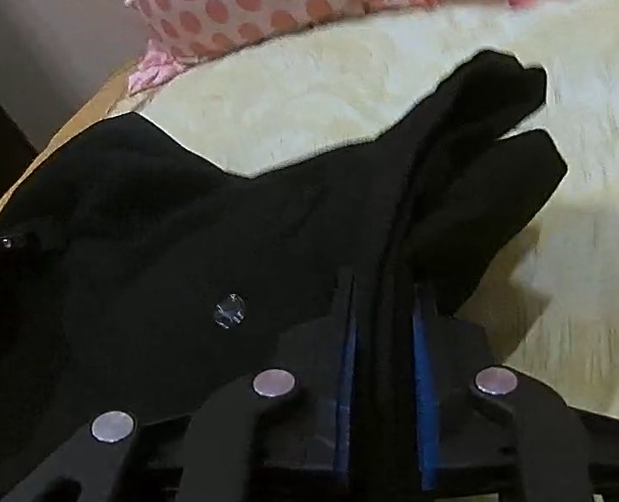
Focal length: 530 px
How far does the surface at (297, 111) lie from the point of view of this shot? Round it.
It's roughly 35 cm from the lens.

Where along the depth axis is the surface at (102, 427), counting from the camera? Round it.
That's 8 cm.

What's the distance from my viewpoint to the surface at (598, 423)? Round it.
The depth is 7 cm.

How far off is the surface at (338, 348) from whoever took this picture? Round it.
Somewhere near 10 cm.

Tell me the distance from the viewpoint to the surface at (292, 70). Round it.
41 cm.

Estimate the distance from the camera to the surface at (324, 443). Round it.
Roughly 8 cm from the viewpoint.

